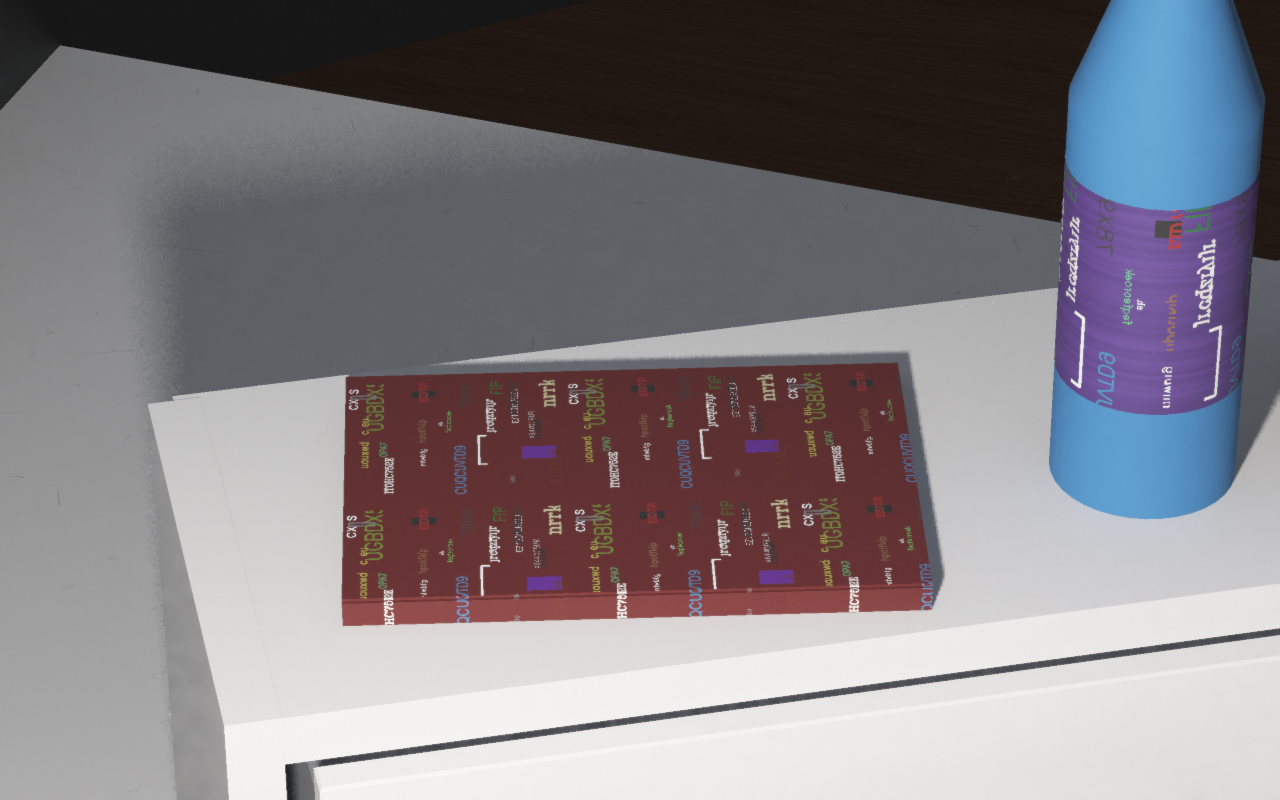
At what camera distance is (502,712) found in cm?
143.4

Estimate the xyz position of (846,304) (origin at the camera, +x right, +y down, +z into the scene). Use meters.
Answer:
(0.094, -0.043, 2.145)

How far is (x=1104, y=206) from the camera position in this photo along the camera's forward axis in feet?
4.74

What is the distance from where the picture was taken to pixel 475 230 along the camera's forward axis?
219.9 cm

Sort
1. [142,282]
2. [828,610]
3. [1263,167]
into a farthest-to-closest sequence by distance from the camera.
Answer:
[1263,167]
[142,282]
[828,610]

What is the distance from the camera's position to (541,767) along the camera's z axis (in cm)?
143.4

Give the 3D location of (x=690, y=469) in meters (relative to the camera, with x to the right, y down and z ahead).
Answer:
(0.016, 0.022, 1.509)

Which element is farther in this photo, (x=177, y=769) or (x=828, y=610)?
(x=177, y=769)

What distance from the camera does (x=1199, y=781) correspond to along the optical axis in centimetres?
149.4

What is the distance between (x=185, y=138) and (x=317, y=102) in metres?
0.07

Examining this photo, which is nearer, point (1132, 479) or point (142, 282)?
point (1132, 479)

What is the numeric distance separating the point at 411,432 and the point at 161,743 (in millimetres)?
391

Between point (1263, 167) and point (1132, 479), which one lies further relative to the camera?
point (1263, 167)

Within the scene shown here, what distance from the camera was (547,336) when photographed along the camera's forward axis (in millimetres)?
2123

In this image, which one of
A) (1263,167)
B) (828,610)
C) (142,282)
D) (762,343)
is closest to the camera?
(828,610)

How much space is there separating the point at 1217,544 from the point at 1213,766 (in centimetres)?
7.0

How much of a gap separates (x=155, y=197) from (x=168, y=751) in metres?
0.42

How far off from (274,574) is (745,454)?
0.516 ft

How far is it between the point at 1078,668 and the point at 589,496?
0.16 m

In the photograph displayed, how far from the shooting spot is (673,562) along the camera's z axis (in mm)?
1466

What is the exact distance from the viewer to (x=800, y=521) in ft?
4.87

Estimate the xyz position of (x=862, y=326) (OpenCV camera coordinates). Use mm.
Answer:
(75, -25, 1596)

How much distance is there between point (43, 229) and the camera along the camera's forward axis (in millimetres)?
2201
